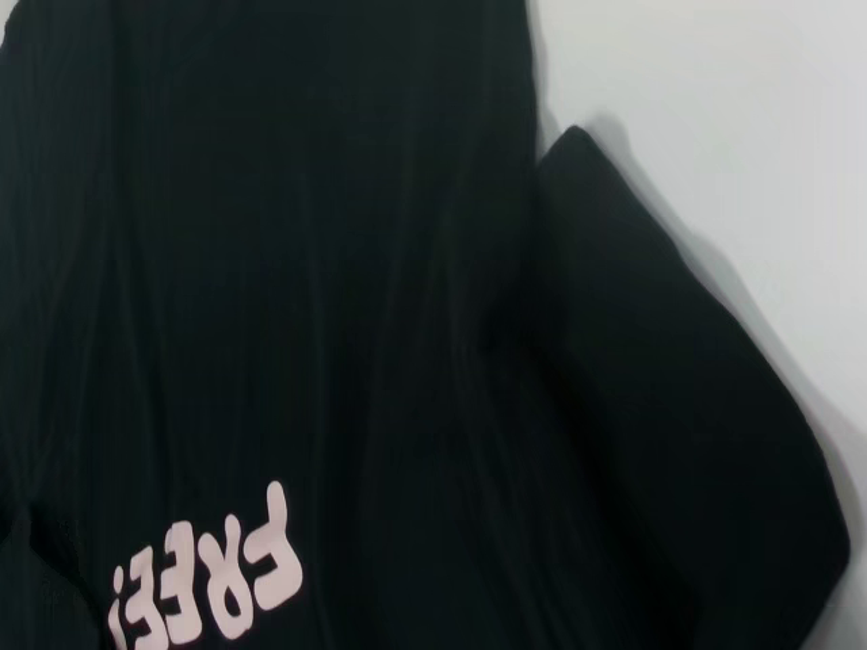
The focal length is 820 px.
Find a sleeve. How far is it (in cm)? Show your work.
Pixel: (702, 446)
Edges: (584, 438), (758, 350)
Apparent span = sqrt((758 - 584)^2 + (438 - 350)^2) = 195 px
Actual span: about 5.2 cm
Distance = focal length * actual span / apparent span = 820 * 5.2 / 195 = 21.9 cm
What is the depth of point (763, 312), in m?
0.203
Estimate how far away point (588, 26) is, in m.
0.251
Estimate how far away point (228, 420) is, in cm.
37.3
